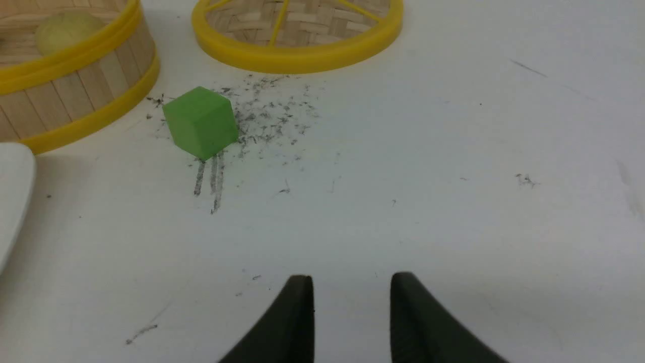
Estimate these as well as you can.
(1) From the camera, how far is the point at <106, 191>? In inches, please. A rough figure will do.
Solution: Roughly 12 in.
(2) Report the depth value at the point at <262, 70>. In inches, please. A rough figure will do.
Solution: Roughly 17 in.
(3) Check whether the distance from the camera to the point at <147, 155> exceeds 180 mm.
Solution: Yep.
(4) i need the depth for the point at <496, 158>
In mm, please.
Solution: Roughly 327 mm.
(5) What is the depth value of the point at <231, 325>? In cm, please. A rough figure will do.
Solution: Roughly 24 cm.
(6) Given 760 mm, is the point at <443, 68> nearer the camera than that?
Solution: Yep.
